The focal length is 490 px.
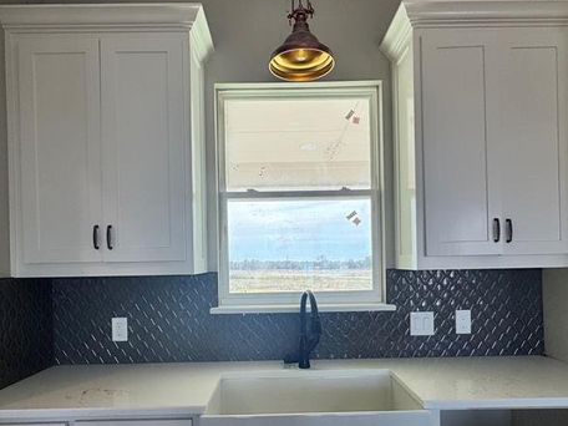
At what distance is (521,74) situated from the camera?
217cm

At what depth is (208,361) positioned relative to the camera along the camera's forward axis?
7.82 ft

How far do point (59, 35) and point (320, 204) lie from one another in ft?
4.54

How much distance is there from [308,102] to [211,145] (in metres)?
0.54

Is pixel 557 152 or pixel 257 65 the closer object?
pixel 557 152

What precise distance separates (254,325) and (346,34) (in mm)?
1536

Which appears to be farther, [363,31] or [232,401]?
[363,31]

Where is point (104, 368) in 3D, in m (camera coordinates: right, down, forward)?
(-0.88, 0.76, 2.31)

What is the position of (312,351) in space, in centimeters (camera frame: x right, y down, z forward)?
(14, 70, 239)

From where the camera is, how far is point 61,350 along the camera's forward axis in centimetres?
238

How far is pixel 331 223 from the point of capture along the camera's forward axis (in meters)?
2.52

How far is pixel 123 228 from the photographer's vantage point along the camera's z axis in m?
2.08

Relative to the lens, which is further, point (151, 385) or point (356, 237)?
point (356, 237)

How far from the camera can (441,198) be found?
83.5 inches

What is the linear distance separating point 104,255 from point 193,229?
394mm

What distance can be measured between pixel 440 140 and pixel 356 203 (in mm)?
556

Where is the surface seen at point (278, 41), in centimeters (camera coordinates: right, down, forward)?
(-3, -85, 256)

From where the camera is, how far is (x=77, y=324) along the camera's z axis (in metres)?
2.39

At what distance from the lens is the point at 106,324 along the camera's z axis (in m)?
2.39

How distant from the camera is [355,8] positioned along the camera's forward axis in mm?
2582

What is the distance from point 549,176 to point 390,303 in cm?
91
